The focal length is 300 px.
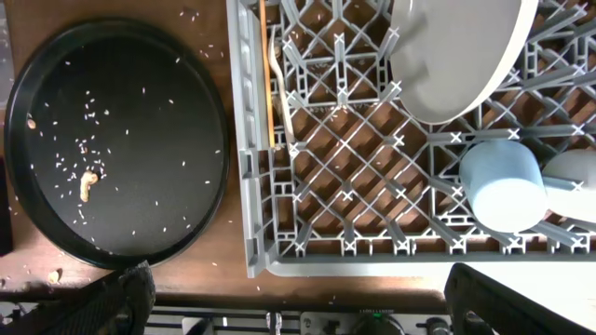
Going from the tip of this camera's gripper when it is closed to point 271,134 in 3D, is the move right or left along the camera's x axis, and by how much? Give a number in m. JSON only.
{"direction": "left", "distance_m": 0.030}

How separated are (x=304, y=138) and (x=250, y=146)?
0.309ft

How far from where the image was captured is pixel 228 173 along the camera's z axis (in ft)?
1.36

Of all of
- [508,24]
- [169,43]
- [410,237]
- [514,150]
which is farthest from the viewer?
[169,43]

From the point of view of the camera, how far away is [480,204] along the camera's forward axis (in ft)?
0.94

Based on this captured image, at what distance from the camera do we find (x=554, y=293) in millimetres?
372

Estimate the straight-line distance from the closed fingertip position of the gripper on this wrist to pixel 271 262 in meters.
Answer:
0.30

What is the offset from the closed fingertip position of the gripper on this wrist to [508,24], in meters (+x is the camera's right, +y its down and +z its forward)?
(0.144, -0.131, 0.107)

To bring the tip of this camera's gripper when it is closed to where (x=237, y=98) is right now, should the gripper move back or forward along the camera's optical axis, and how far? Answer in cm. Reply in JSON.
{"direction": "forward", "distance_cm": 22.4}

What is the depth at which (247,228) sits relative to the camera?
32.7cm

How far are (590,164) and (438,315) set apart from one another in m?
0.23

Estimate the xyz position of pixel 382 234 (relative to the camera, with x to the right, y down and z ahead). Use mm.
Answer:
(113, 89, 393)

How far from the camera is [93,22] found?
1.384 feet

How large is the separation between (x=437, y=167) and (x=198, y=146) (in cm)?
32.1

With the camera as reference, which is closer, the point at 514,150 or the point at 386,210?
the point at 514,150

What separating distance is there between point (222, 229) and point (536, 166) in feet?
1.28

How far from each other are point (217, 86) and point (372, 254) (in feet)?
1.02

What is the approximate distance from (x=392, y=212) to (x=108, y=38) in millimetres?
473

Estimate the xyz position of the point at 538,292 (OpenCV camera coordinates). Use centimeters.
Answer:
(30.6, 15.8, 37.6)

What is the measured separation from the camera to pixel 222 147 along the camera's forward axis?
42.2 centimetres

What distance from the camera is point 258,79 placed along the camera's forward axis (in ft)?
1.18

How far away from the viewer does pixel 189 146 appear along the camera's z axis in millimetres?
432

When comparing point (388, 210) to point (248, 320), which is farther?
point (248, 320)

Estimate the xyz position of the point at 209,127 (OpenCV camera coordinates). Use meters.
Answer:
(-0.120, -0.055, 0.424)

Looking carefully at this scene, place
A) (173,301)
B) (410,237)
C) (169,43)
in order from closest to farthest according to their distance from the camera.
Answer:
1. (410,237)
2. (169,43)
3. (173,301)

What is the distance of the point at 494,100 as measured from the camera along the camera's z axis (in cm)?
36.0

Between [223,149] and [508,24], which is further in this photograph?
[223,149]
